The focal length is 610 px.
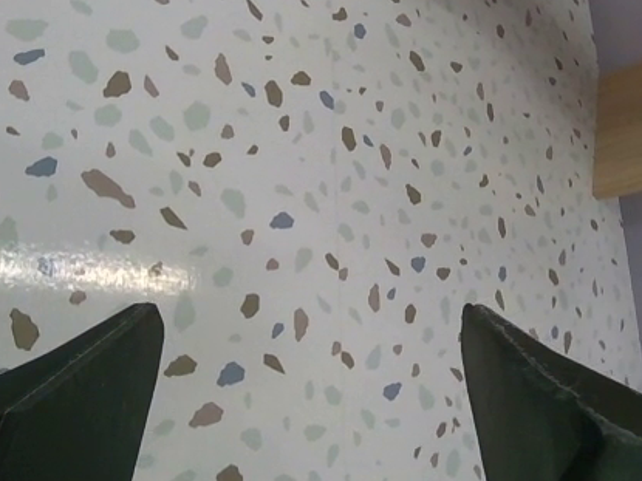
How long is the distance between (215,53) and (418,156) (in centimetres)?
19.7

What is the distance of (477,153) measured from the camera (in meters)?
0.563

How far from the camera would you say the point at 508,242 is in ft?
1.870

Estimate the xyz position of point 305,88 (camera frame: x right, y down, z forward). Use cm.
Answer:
(-1.1, -10.8, 42.7)

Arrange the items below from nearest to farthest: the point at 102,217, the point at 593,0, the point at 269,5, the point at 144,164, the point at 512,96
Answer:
1. the point at 102,217
2. the point at 144,164
3. the point at 269,5
4. the point at 512,96
5. the point at 593,0

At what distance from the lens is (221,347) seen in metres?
0.346

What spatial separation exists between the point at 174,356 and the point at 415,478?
208 millimetres

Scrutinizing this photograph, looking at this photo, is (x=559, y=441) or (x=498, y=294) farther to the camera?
(x=498, y=294)

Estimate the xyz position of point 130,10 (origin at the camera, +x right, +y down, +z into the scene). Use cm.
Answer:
(-11.0, -13.3, 34.6)

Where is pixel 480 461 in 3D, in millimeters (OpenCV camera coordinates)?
(127, 176, 481)

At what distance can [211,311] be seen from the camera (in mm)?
345

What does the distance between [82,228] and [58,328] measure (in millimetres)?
51

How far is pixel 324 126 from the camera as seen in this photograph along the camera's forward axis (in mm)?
433

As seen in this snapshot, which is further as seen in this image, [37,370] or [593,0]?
[593,0]

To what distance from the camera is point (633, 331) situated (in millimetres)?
726

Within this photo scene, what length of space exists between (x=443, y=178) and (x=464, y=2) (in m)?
0.211

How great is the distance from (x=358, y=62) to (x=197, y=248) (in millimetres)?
216

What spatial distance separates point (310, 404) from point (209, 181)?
0.151 m

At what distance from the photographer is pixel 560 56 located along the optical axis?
73.8 cm

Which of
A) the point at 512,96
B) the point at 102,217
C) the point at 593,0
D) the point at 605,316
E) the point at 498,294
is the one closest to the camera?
the point at 102,217

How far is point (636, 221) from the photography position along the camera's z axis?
2.567ft

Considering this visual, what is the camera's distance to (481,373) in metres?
0.130

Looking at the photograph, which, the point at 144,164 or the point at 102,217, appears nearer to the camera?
the point at 102,217
